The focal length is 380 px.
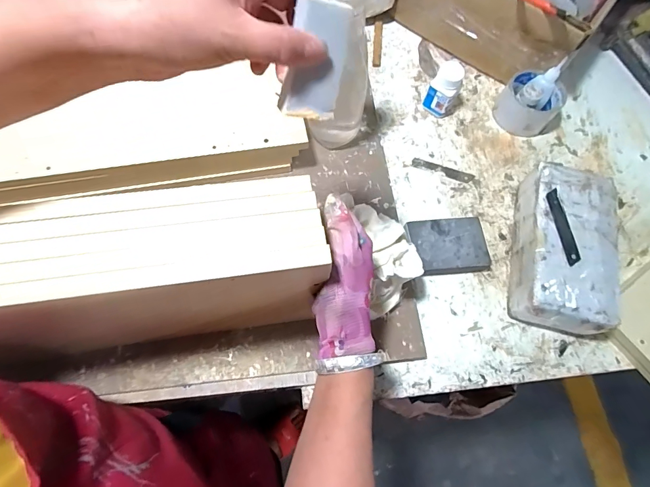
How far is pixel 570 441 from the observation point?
1.221 meters

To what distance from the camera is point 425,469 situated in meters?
1.197

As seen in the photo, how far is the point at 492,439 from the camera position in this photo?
47.38 inches

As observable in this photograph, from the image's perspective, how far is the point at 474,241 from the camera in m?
0.492

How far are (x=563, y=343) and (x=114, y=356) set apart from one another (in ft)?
1.770

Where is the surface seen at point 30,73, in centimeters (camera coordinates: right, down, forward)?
(-15.7, -9.1, 20.2)

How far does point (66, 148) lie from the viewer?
50.0 centimetres

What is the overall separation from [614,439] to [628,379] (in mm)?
196

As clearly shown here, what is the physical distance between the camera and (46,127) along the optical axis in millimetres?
483

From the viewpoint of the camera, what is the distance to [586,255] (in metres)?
0.449

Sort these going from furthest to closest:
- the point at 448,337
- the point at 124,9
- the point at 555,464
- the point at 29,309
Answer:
the point at 555,464
the point at 448,337
the point at 29,309
the point at 124,9

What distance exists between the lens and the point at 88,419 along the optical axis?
261 millimetres

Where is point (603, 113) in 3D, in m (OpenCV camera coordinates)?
(0.460, -0.215, 0.625)

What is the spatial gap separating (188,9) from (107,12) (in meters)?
0.040

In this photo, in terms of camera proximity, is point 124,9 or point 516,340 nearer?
point 124,9

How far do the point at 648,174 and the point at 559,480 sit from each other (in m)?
1.069

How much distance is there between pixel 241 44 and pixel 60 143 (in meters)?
0.413

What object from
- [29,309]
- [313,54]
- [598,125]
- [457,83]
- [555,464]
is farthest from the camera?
[555,464]

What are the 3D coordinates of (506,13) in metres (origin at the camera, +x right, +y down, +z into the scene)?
(0.262, -0.333, 0.546)

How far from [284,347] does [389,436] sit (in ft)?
2.994

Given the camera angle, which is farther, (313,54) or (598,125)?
(598,125)

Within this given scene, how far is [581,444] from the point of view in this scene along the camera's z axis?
1204 mm

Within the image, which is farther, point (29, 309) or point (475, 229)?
point (475, 229)
